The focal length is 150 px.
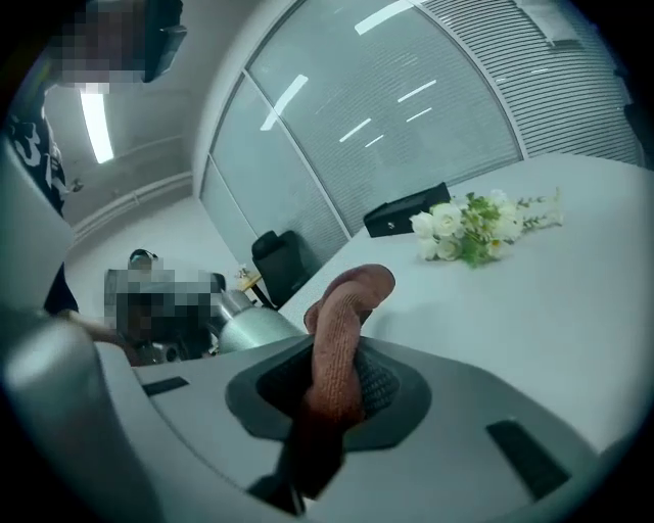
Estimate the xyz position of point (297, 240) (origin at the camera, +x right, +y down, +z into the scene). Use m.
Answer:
(-0.302, -0.169, 1.369)

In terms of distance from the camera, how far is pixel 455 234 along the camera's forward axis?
6.41 inches

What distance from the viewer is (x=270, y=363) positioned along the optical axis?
0.063 m

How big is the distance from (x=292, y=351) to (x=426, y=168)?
2.921 ft

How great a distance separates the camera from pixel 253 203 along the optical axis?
4.655 feet

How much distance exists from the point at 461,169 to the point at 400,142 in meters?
0.324

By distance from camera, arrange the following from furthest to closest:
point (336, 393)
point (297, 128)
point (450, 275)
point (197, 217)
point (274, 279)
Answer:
1. point (197, 217)
2. point (274, 279)
3. point (297, 128)
4. point (450, 275)
5. point (336, 393)

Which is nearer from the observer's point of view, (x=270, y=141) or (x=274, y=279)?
(x=270, y=141)

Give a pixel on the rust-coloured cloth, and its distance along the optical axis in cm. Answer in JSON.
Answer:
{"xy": [336, 336], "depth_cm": 8.3}

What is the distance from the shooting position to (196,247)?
2.002 m

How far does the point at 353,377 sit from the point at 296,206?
4.053 ft

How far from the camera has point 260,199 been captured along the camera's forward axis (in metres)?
1.345

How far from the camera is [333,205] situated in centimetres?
100.1

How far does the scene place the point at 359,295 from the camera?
9.7 cm

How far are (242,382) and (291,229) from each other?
1.368 m

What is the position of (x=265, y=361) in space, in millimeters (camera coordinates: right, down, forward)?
(-32, 50, 64)

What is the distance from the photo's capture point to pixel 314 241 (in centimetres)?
128.0

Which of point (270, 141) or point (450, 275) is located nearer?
point (450, 275)
